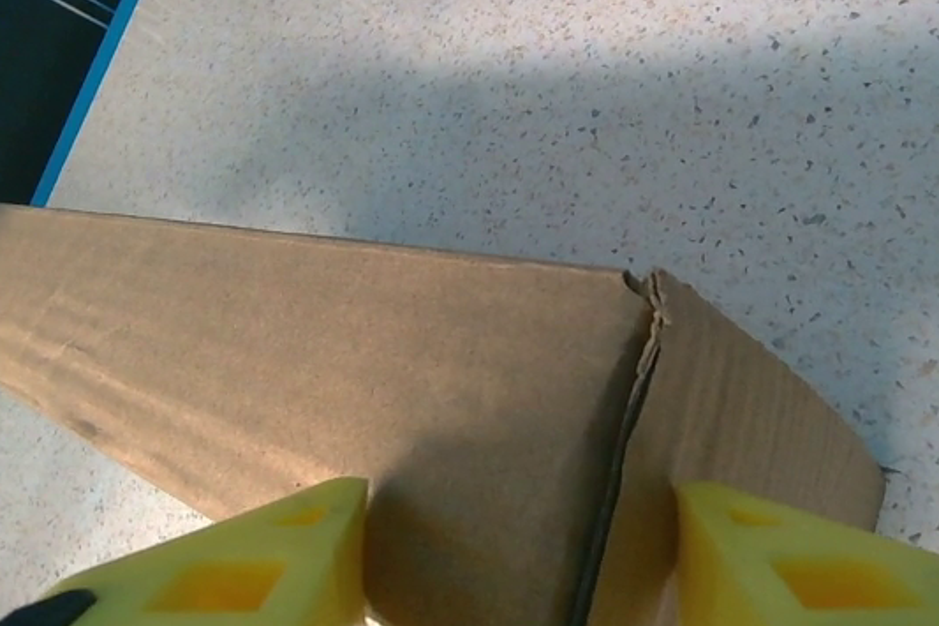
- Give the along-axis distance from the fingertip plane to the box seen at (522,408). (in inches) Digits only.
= 0.2
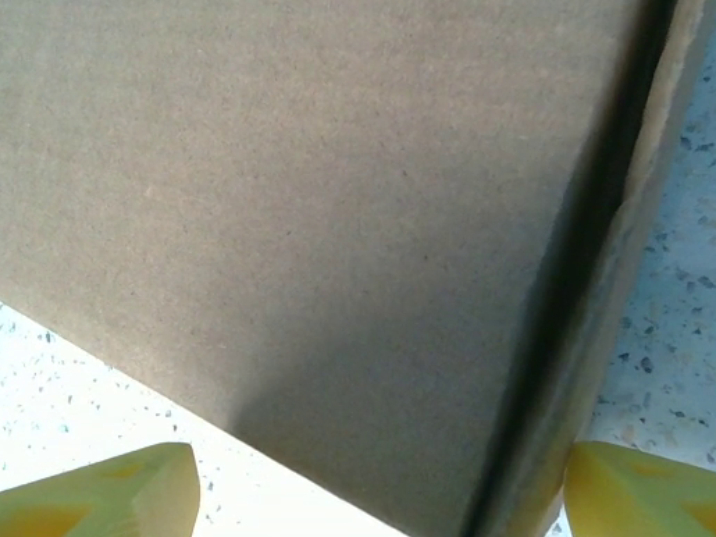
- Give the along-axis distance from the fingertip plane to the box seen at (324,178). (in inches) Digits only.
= 1.0
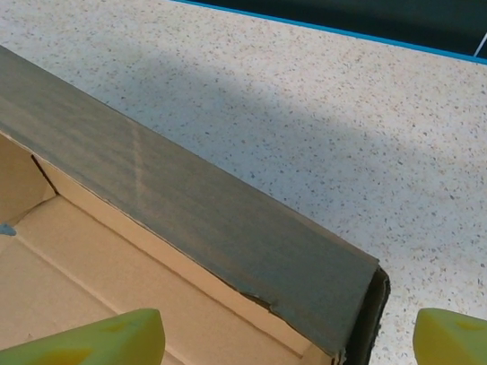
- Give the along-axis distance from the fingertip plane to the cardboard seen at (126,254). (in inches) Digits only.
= 7.0
